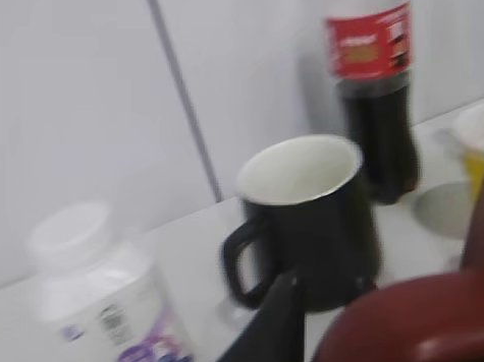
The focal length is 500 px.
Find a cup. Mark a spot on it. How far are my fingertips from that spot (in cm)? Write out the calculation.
Where the fingertips would meet: pixel (324, 323), depth: about 12.0 cm
Cup: pixel (303, 188), depth: about 35.3 cm
Ahead = object depth - fingertip depth = 35.3 - 12.0 = 23.3 cm
Right of the fingertips: about -1.0 cm
Down from the fingertips: about -2.6 cm
Total distance = sqrt(ahead^2 + right^2 + down^2) = sqrt(23.3^2 + (-1.0)^2 + (-2.6)^2) = 23.5 cm
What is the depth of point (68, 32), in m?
0.365
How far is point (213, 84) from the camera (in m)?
0.424
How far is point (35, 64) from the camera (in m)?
0.365
